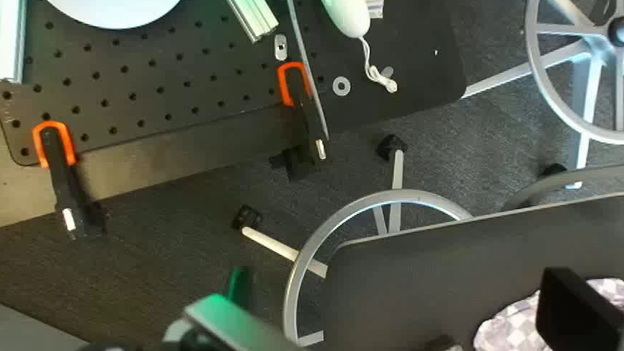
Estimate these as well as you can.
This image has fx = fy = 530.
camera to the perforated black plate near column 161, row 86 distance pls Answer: 51.5 cm
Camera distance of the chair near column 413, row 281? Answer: 55.4 cm
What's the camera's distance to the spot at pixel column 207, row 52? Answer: 52.7 cm
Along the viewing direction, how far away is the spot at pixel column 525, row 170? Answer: 153.2 cm
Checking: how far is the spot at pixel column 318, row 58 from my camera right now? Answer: 55.4 cm
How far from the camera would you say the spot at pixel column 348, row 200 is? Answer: 140.4 cm
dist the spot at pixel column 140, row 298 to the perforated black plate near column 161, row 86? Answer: 87.0 cm
